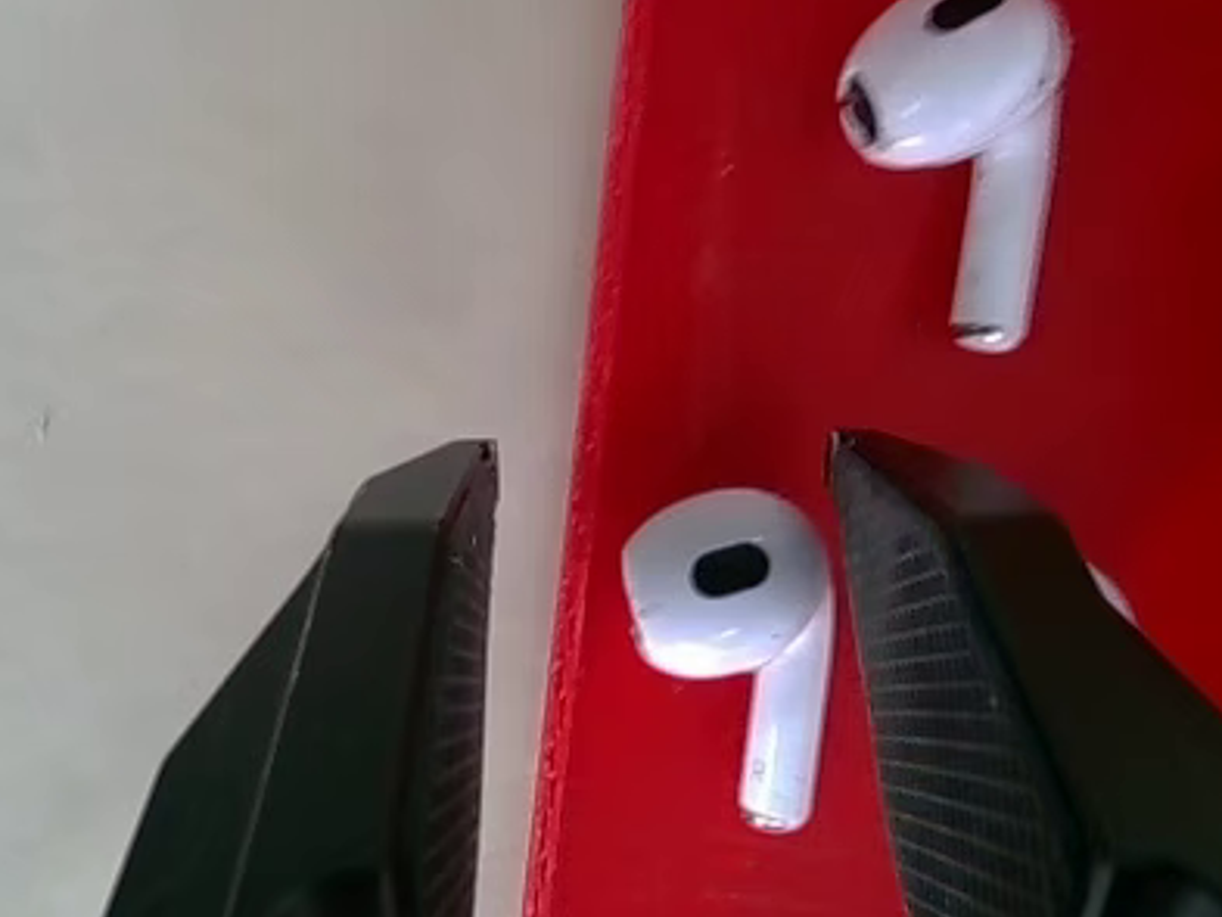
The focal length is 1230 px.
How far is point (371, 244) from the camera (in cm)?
12.5
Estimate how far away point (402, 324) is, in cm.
12.6
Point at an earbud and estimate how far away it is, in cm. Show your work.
Position in the image: (729, 592)
Edge pixels: (709, 492), (777, 830)
Size in the image = √((777 - 709)² + (830 - 492)²) = 345 px
Physical size ≈ 3.4 cm
Depth = focal length · physical size / size in the image = 1230 · 3.4 / 345 = 12.1 cm
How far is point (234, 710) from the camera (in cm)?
6.6
